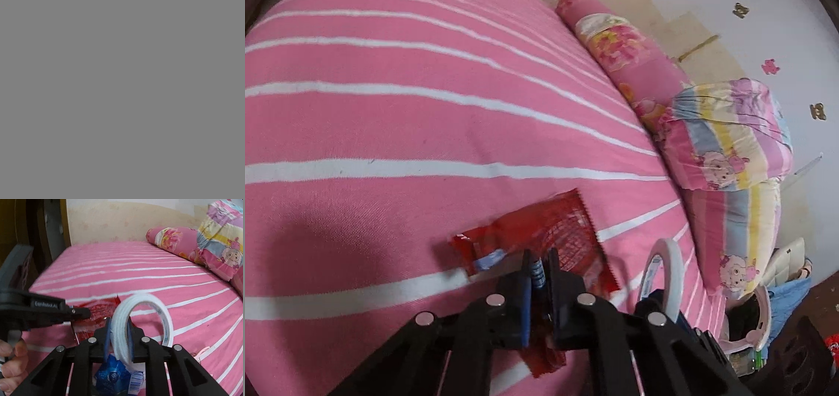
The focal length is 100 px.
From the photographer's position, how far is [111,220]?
3.545 ft

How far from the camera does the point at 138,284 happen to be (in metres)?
0.287

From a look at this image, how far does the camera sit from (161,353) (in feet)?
0.208

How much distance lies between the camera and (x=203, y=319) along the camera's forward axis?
0.176 meters

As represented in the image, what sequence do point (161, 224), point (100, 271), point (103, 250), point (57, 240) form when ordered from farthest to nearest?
1. point (57, 240)
2. point (161, 224)
3. point (103, 250)
4. point (100, 271)

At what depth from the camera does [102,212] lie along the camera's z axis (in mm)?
988

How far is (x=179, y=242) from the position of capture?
51.3cm

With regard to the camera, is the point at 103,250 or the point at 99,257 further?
the point at 103,250

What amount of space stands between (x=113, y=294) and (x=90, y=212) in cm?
131.8

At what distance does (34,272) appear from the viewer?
1.320m

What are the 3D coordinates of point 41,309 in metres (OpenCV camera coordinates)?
(-0.070, 0.011, 0.071)

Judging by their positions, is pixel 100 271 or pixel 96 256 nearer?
pixel 100 271

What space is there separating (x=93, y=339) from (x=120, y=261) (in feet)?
1.341

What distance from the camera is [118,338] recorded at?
0.340 feet

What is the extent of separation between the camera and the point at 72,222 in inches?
38.32

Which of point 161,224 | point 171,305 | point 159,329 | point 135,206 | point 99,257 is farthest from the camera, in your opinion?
point 161,224

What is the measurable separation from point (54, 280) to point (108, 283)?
21.9 centimetres

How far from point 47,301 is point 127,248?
687 millimetres

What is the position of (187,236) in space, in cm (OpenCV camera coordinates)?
(40.1, -36.0, 46.3)

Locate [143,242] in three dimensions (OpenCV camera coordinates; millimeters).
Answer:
(222, -540, 923)

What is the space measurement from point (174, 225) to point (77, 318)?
1.852 m

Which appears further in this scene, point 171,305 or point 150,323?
point 171,305

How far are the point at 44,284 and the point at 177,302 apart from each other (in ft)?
1.444
